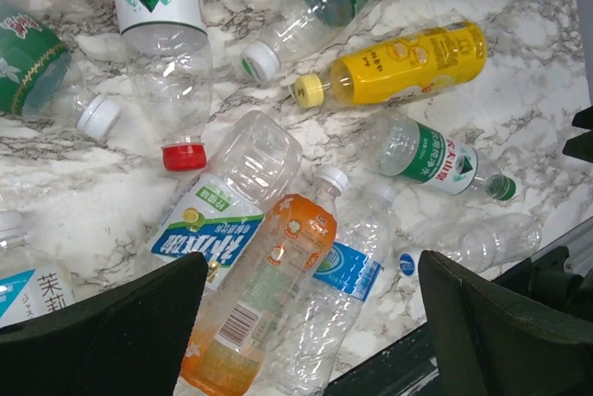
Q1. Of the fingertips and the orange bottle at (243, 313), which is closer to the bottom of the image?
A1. the orange bottle at (243, 313)

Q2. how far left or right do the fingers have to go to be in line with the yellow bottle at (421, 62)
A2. right by 4.0 inches

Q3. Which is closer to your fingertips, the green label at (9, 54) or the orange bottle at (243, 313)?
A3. the orange bottle

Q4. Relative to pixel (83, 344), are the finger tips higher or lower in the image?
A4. higher

